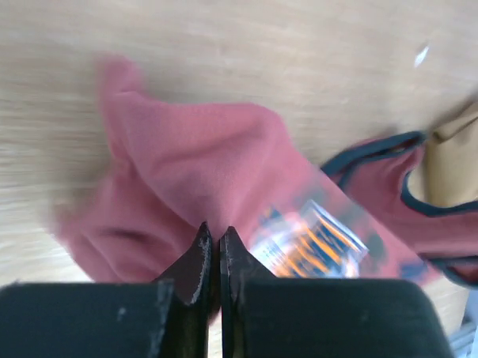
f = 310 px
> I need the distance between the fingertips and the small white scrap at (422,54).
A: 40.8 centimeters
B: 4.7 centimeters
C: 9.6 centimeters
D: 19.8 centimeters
A
